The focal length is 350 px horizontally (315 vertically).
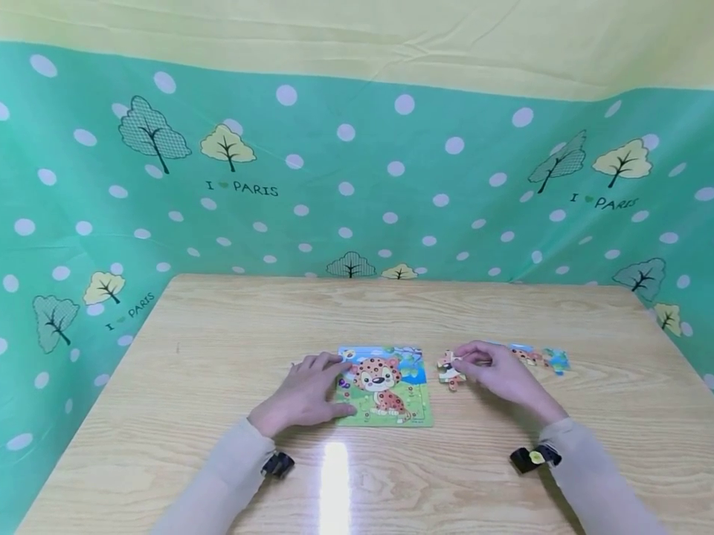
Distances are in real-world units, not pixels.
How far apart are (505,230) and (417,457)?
449 mm

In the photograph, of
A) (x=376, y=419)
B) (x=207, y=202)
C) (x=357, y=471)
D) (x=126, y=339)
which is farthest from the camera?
(x=126, y=339)

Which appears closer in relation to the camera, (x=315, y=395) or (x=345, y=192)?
(x=315, y=395)

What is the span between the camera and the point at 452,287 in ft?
2.457

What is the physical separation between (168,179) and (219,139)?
0.465 feet

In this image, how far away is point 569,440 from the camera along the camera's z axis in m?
0.419

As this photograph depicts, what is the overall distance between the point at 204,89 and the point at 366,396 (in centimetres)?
53.8

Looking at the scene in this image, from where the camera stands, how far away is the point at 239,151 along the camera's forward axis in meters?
0.508

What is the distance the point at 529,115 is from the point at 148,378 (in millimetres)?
732

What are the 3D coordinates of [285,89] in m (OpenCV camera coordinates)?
(-0.093, -0.257, 0.450)

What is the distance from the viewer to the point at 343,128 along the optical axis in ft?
1.615

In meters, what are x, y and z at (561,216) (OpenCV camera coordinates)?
(0.370, -0.102, 0.633)

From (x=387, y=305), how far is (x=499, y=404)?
0.276 metres

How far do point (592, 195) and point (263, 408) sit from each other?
63.6 centimetres

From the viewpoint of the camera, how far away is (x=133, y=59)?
41.1 centimetres

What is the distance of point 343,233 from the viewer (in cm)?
64.5

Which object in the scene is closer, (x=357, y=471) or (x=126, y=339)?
(x=357, y=471)

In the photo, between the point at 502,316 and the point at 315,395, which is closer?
the point at 315,395

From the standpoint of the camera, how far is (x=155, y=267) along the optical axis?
2.344 ft

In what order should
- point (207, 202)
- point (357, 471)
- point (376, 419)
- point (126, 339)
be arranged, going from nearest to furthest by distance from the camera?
point (357, 471), point (376, 419), point (207, 202), point (126, 339)

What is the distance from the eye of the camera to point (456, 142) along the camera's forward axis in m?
0.494

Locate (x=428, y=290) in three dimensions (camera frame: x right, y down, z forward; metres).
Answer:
(0.154, 0.053, 0.744)

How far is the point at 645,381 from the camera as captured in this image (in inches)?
23.20
